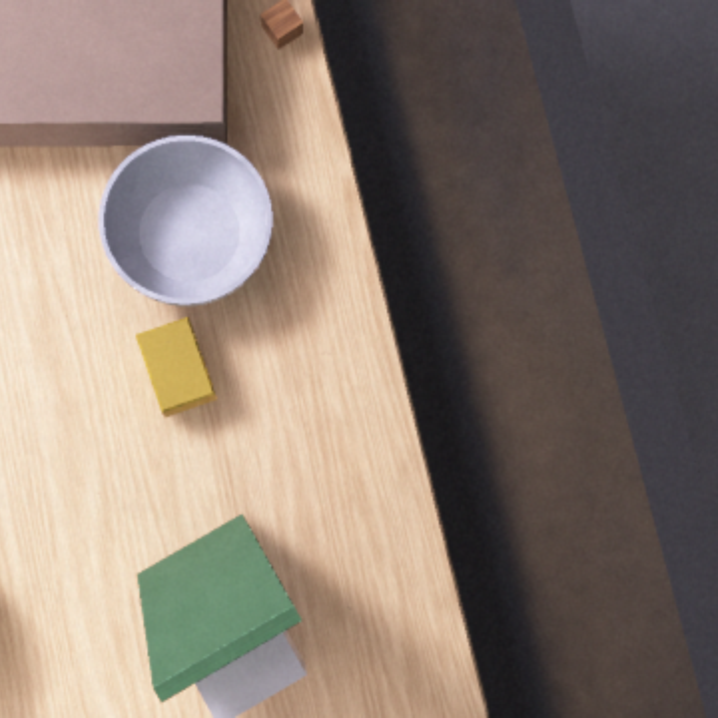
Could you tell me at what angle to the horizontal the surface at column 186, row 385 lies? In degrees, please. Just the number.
0
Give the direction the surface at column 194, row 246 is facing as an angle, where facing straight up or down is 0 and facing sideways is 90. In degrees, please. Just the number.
0
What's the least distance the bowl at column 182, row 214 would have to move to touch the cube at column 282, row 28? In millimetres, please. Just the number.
84
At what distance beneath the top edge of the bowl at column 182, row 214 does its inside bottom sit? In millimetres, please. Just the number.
35
